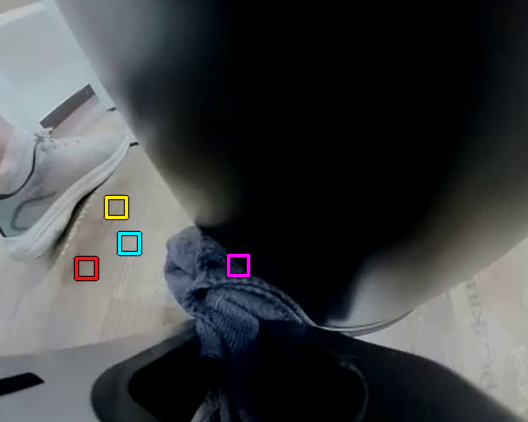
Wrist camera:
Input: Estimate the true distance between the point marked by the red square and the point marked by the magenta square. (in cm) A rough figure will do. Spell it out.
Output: Twenty-two centimetres
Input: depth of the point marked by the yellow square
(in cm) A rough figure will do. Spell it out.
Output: Twenty-four centimetres
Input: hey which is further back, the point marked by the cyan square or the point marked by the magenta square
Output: The point marked by the cyan square
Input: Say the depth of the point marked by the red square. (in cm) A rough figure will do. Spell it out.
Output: Eighteen centimetres
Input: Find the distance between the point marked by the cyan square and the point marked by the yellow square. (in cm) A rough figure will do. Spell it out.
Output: Eight centimetres
